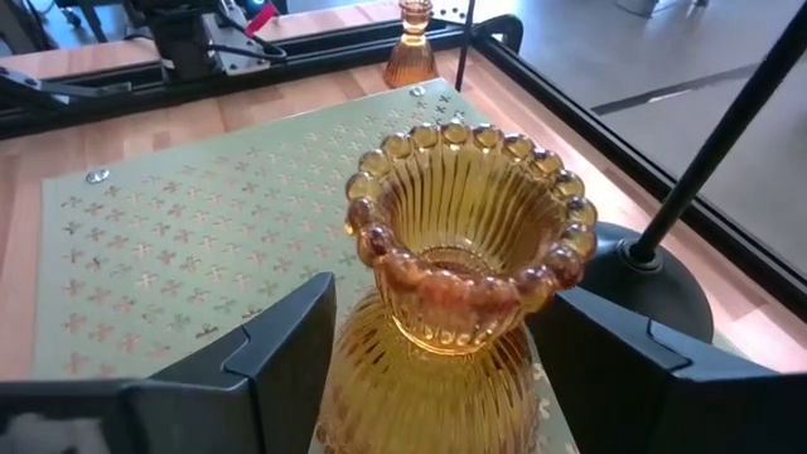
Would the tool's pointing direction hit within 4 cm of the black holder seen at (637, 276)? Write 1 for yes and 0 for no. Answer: 0
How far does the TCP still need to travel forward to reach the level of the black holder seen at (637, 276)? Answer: around 2.4 cm
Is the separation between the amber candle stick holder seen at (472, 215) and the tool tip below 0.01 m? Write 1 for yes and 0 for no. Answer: 0
